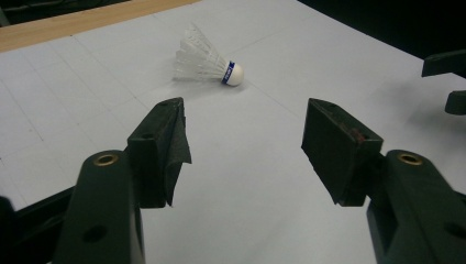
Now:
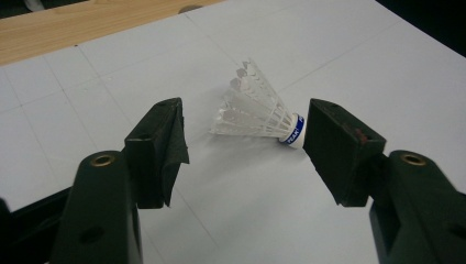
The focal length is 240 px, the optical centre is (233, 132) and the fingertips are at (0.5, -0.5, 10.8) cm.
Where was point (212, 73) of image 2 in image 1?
[173, 48]
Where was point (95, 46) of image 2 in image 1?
[85, 35]
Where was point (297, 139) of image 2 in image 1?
[231, 75]
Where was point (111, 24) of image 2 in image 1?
[96, 25]
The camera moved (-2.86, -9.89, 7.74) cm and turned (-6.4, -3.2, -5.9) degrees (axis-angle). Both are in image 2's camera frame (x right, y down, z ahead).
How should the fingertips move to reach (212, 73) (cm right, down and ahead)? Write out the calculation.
Match in image 1: (173, 48)
Lens distortion: small
Corrected for the turn = (173, 48) rotated by (6.4, 3.2, 5.9) degrees = (195, 12)
Disparity in y = 12 - 73 = -61 px
Pixels from centre = 12 - 132 = -120 px
Depth = (focal length · move down - pixels from centre · move ahead) / disparity = (240 · (-9.89) - (-120) · 7.74) / (-61) = (-2373.6 - (-928.8)) / (-61) = -1444.8 / (-61) = 23.7 cm
Right of the camera = (x - centre x) · depth / focal length = (212 - 233) · 23.7 / 240 = -2.1 cm
Down from the camera = (y - centre y) · depth / focal length = (73 - 132) · 23.7 / 240 = -5.8 cm
From the fingertips = (right, down, depth) - fingertips = (-2.1, -5.8, 23.7) - (0.5, -0.5, 10.8) = (-2.6, -5.3, 12.9) cm
Between the fingers? no
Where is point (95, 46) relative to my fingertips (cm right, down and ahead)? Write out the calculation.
Match in image 1: (85, 35)
Lens distortion: small
Corrected for the turn = (85, 35) rotated by (6.4, 3.2, 5.9) degrees = (107, -9)
Disparity in y = -9 - 46 = -55 px
Pixels from centre = -9 - 132 = -141 px
Depth = (focal length · move down - pixels from centre · move ahead) / disparity = (240 · (-9.89) - (-141) · 7.74) / (-55) = (-2373.6 - (-1091.34)) / (-55) = -1282.26 / (-55) = 23.3 cm
Right of the camera ≈ -13.6 cm
Down from the camera ≈ -8.4 cm
From the fingertips = (right, down, depth) - fingertips = (-13.6, -8.4, 23.3) - (0.5, -0.5, 10.8) = (-14.1, -7.9, 12.5) cm
Between the fingers? no
